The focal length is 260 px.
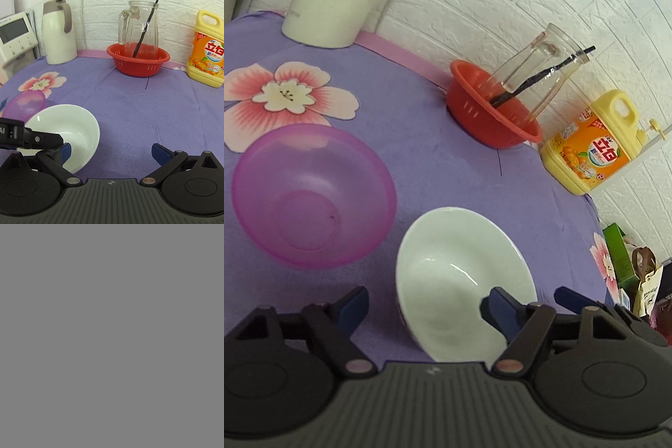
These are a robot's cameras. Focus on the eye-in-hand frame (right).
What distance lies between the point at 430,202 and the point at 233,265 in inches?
6.94

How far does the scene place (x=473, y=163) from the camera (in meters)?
0.323

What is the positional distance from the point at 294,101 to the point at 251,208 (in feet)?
0.509

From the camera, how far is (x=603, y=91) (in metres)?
0.424

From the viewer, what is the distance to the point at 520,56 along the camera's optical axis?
28.8cm

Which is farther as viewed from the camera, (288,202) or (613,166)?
(613,166)

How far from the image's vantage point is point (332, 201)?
0.177 metres

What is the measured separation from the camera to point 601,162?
439 mm

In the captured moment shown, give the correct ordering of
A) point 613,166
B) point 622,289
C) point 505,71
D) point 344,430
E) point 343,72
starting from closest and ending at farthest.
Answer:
point 344,430, point 343,72, point 505,71, point 613,166, point 622,289

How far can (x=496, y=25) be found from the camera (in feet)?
1.153

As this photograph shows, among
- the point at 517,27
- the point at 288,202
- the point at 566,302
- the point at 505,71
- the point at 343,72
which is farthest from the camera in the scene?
the point at 517,27

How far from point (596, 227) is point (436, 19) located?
0.540 m

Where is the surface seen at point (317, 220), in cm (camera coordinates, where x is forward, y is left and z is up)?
(16.3, 9.1, 0.3)

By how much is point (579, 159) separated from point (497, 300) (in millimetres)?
430

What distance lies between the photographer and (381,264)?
17.9 centimetres

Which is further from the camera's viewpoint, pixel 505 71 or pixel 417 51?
pixel 417 51

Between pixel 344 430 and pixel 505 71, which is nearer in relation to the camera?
pixel 344 430

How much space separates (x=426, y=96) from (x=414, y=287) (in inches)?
11.56

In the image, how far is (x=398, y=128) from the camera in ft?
0.884

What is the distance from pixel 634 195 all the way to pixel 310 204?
2.770 feet

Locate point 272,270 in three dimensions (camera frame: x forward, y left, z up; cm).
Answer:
(12.8, 10.7, -2.8)

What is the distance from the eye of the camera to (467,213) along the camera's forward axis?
0.593 ft

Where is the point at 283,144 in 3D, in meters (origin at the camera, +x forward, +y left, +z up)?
(0.133, 0.103, 0.051)
